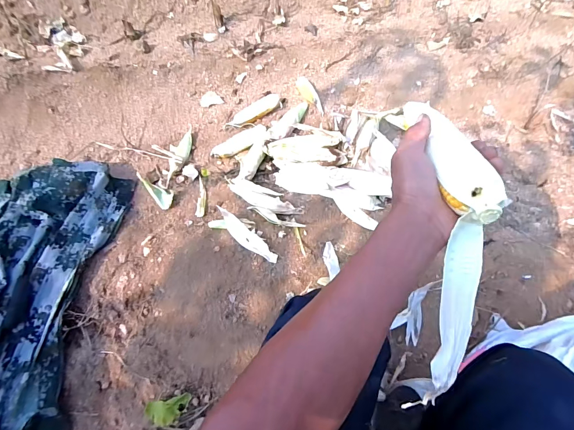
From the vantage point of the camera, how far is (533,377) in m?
0.342

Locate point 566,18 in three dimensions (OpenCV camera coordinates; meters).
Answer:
(1.182, -0.833, 1.330)

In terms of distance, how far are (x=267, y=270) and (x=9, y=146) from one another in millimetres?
976

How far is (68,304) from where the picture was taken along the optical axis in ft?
2.629

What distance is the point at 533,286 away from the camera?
30.07 inches

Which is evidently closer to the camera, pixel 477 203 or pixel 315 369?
pixel 315 369

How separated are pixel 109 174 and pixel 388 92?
95.2cm

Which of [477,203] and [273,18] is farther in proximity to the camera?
[273,18]

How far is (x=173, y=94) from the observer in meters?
1.171

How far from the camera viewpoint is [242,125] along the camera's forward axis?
1079 millimetres

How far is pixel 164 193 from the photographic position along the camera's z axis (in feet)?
3.298

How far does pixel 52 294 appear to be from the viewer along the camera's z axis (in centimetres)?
79.7

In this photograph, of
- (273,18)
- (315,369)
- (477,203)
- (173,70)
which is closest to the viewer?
(315,369)

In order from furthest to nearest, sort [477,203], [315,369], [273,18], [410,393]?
[273,18] > [410,393] > [477,203] > [315,369]

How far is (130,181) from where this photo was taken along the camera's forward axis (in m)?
1.040

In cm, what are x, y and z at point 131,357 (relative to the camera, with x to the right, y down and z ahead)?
(-36.4, 33.5, 78.6)

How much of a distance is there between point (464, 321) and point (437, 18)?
4.639ft

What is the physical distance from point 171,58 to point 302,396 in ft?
4.345

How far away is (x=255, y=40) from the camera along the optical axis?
1292 mm

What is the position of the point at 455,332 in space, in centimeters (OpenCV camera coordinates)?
(16.6, 11.6, 31.4)

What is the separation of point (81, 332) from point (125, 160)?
0.532 metres

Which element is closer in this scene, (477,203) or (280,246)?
(477,203)

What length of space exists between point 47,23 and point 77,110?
0.502 meters
